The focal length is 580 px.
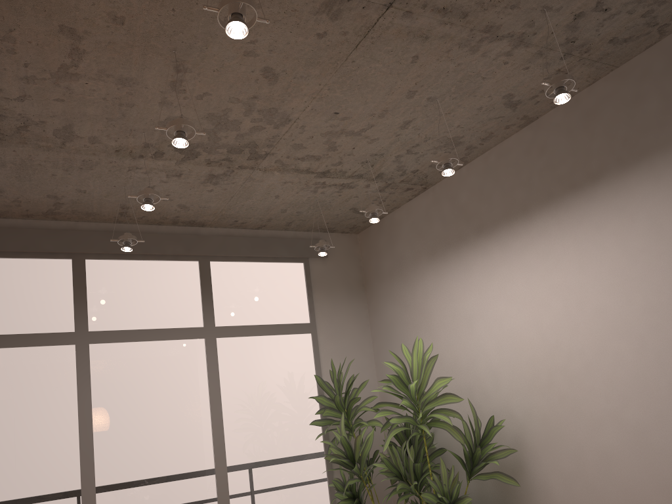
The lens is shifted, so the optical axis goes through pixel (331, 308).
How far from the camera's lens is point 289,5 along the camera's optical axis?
250 cm

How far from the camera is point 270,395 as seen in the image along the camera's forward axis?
5136mm

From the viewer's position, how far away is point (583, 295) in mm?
3556

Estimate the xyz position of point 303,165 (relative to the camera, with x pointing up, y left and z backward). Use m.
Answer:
(1.02, 0.20, -4.13)

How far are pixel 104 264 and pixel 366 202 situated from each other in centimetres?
225

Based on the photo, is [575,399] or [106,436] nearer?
[575,399]

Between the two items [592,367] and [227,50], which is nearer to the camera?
[227,50]

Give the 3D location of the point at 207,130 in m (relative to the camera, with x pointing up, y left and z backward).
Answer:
(1.07, 0.75, -3.48)

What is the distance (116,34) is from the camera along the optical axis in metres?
2.55

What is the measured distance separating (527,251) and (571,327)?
618mm

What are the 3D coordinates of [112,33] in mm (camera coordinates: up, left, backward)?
(1206, 960, -2540)

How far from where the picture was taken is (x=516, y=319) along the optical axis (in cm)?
405

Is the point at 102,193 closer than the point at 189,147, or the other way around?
the point at 189,147

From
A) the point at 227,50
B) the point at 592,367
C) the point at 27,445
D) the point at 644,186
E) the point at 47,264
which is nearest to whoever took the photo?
the point at 227,50

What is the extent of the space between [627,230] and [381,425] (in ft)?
7.97

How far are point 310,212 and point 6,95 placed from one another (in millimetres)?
2653

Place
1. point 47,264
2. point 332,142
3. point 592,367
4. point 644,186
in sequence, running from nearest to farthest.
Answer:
point 644,186 → point 592,367 → point 332,142 → point 47,264

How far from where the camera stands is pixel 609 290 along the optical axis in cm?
340

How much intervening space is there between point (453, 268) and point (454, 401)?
1253 mm

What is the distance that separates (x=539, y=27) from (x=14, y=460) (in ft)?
14.2

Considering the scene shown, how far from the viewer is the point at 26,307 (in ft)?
14.4

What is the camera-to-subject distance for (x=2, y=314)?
4.31 meters

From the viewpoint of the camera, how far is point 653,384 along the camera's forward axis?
3.17 metres
